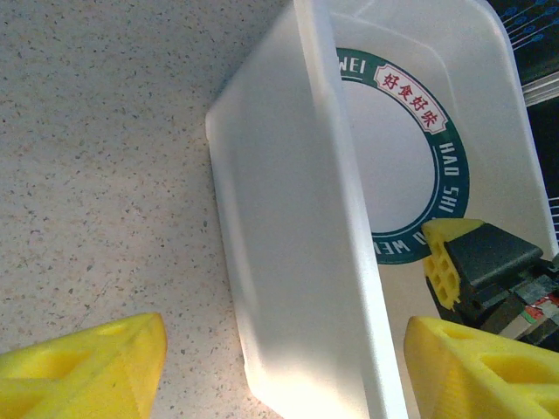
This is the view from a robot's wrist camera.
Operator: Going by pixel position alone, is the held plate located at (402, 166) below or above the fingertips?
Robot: The held plate located at (402, 166) appears above the fingertips in the 2D image.
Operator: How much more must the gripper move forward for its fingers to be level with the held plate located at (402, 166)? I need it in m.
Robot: Roughly 0.200 metres ahead of the tips.
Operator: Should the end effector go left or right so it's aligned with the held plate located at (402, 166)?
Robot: Right, I think.
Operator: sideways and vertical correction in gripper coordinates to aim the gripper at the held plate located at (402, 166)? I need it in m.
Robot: Shift 0.096 metres to the right and 0.023 metres down.
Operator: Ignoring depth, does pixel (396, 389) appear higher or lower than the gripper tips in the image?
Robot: Pixel (396, 389) is lower in the image.
